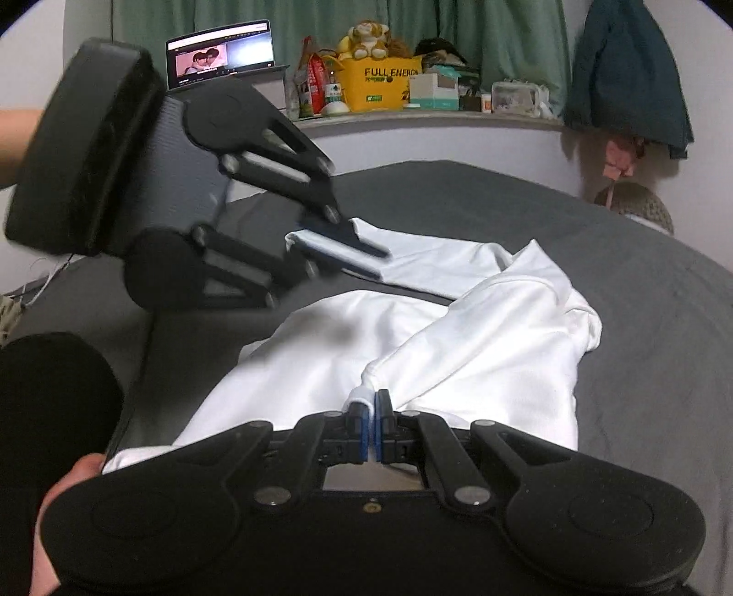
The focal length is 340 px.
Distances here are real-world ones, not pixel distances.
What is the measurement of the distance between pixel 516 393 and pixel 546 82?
1.488m

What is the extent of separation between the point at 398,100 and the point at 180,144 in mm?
1291

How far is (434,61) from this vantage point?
1199 millimetres

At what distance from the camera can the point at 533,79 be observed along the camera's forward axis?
1.075m

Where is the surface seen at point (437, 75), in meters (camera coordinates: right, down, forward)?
(0.253, -0.936, 1.056)

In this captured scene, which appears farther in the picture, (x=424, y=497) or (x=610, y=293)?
(x=610, y=293)

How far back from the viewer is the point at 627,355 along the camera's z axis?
0.837ft

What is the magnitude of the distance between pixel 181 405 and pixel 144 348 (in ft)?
0.415

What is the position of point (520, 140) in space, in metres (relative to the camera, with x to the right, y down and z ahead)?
(0.575, -0.688, 1.102)

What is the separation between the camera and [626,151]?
3.296 ft

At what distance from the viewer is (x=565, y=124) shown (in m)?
1.115

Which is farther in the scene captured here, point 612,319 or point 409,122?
point 409,122

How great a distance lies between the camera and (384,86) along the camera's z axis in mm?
1112

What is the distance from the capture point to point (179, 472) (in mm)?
63

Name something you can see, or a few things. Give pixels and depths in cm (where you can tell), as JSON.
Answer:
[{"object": "white garment", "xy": [481, 349]}, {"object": "dark grey bed", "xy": [642, 321], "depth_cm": 29.0}]

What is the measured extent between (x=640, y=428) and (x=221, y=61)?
1.164 meters

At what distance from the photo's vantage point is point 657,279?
1.151 feet
